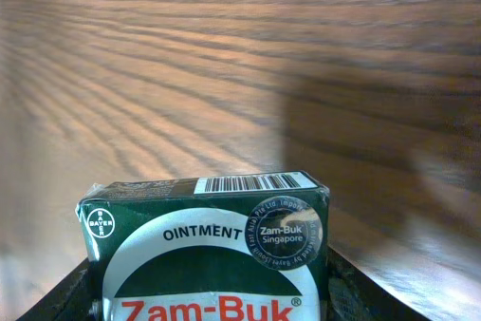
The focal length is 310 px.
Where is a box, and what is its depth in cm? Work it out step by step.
Location: (206, 245)
Endpoints: (88, 253), (325, 253)
Span in the image = 325 − 88 = 237 px
Actual span ≈ 5.7 cm
Distance = focal length × actual span / span in the image = 310 × 5.7 / 237 = 7.5 cm
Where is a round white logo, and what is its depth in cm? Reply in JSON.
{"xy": [101, 220], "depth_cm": 7.5}
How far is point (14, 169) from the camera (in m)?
0.362
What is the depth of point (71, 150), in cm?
26.0
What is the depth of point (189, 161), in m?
0.168
